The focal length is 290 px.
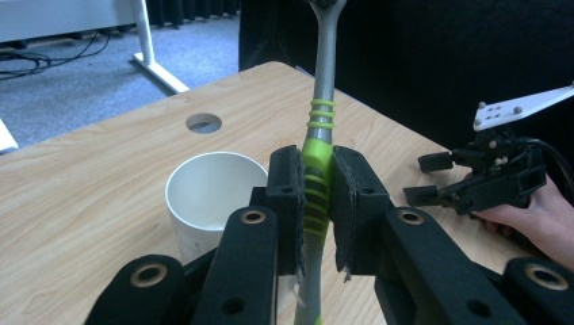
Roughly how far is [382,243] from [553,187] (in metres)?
0.356

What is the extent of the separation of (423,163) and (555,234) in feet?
0.509

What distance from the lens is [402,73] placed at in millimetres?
1208

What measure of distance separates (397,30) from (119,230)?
1203mm

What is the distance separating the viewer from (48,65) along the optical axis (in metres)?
1.554

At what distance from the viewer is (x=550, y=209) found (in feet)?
1.007

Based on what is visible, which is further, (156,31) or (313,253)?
(156,31)

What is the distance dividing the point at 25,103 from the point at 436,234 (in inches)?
69.28

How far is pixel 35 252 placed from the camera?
10.00 inches

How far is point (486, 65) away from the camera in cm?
101.6

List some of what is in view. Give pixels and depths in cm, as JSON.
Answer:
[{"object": "grey toothbrush", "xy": [318, 155], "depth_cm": 10.1}]

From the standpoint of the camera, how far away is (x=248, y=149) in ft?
1.284

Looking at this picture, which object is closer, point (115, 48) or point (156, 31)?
point (115, 48)

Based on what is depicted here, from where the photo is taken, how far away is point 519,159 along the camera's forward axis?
29.0 cm

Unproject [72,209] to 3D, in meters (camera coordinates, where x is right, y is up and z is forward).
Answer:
(-0.213, -0.046, 0.289)

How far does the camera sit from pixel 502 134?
11.42 inches

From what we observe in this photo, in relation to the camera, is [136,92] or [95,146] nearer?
[95,146]

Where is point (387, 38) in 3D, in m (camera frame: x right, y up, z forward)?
(0.407, 0.502, 1.182)
